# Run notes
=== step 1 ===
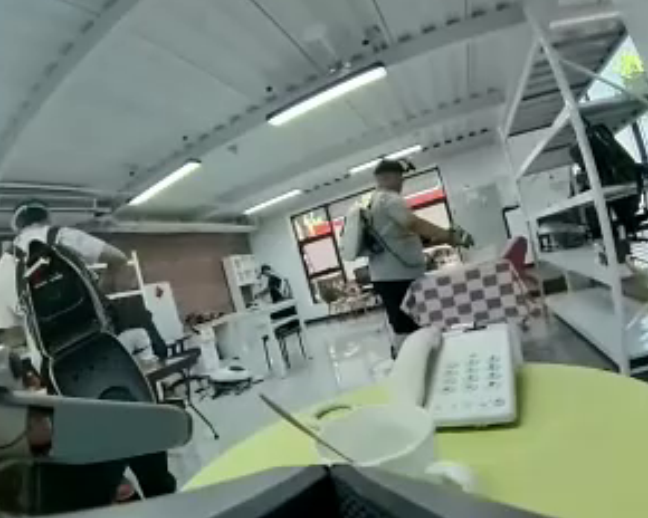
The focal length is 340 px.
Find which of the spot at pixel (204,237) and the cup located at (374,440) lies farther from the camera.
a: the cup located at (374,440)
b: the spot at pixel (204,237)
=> b: the spot at pixel (204,237)
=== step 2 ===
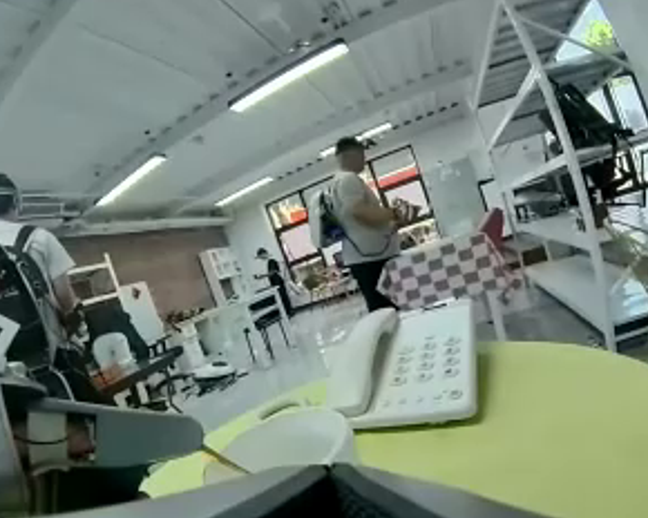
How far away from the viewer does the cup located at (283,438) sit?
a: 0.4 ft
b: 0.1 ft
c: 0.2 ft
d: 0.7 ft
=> d: 0.7 ft
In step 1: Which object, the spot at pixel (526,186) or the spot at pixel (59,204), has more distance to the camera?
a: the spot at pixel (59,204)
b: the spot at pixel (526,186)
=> b: the spot at pixel (526,186)
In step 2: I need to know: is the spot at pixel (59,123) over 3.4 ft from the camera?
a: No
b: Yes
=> b: Yes
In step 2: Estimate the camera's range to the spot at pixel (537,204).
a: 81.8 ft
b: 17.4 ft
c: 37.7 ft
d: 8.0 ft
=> d: 8.0 ft
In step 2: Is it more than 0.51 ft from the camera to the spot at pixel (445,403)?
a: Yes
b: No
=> a: Yes
